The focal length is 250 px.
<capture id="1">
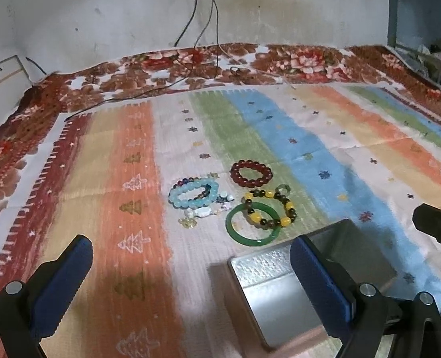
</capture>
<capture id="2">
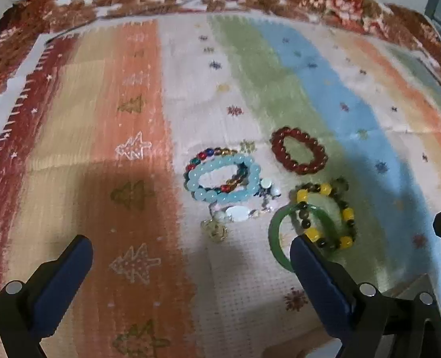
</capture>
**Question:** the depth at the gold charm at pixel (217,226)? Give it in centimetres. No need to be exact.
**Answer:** 22

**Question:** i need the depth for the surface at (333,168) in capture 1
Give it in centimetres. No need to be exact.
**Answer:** 42

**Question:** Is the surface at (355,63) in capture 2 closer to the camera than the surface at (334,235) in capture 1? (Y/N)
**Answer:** N

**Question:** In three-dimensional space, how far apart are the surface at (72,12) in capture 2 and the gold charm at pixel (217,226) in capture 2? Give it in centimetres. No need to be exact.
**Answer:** 71

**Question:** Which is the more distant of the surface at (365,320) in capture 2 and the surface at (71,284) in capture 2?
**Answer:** surface at (71,284) in capture 2

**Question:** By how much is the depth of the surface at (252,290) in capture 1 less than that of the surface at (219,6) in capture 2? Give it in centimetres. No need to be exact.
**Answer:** 30

